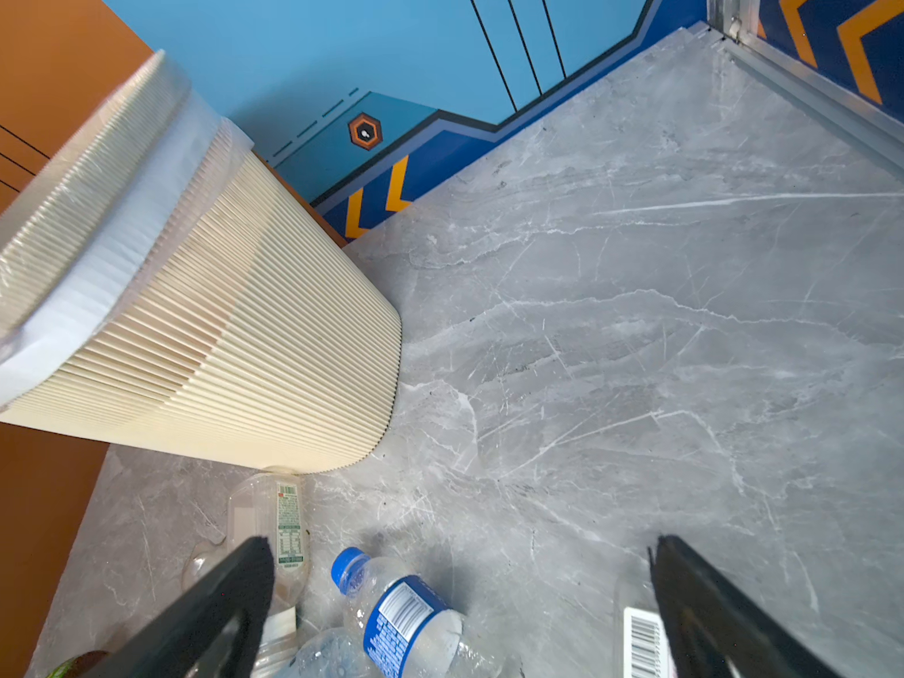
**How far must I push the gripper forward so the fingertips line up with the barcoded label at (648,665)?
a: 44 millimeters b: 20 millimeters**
a

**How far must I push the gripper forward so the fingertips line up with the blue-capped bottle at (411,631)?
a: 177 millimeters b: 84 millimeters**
b

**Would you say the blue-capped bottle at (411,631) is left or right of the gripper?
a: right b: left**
b

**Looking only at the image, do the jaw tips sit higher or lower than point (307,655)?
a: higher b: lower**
a

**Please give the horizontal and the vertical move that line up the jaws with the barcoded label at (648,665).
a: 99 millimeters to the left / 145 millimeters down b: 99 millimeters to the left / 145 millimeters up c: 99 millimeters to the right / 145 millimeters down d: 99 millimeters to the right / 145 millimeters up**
c

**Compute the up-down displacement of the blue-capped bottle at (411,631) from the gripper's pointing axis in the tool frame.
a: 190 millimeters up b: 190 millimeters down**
b

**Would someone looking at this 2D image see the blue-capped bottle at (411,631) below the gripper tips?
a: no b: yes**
b

